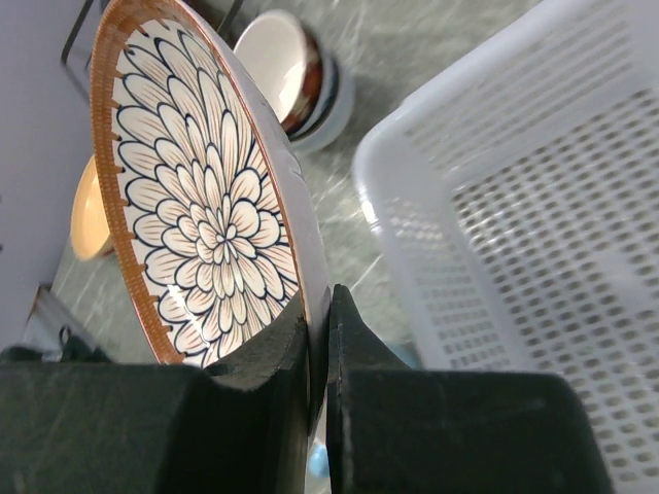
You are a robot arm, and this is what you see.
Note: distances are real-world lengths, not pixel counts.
Prompt: what is distance between the spot at pixel (423, 183) and the spot at pixel (72, 170)
Response: 30.7 inches

Prompt: Now determine: the spot at pixel (96, 324) or the spot at pixel (140, 21), which is farther from the camera?
Response: the spot at pixel (96, 324)

Prompt: So which is further, the spot at pixel (333, 321) or the spot at pixel (72, 170)?
Response: the spot at pixel (72, 170)

Prompt: When you look at this picture and think about how far things are from the camera, which would you say is nearer, the spot at pixel (423, 183) or the spot at pixel (417, 54)?
Response: the spot at pixel (423, 183)

